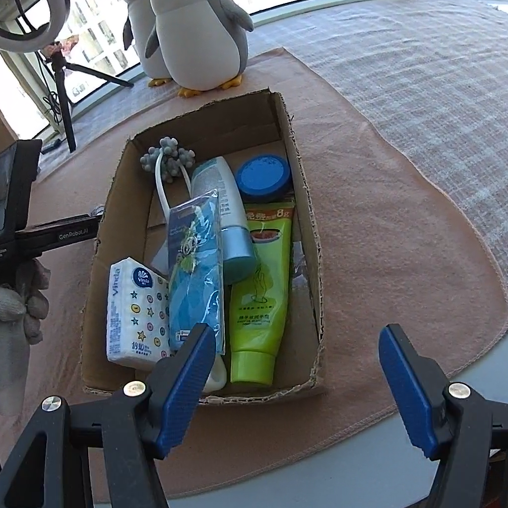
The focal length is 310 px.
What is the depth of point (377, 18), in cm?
47.6
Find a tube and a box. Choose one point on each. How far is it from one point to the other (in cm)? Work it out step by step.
Tube: at (259, 299), depth ~ 20.9 cm
Box: at (243, 127), depth ~ 29.6 cm
Offset across the image ~ 16.3 cm
Depth offset = 29.6 - 20.9 = 8.7 cm
Straight-line distance = sqrt(offset across the image**2 + depth offset**2) = sqrt(16.3**2 + 8.7**2) = 18.5 cm
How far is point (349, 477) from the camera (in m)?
0.161
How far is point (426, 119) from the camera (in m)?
0.302
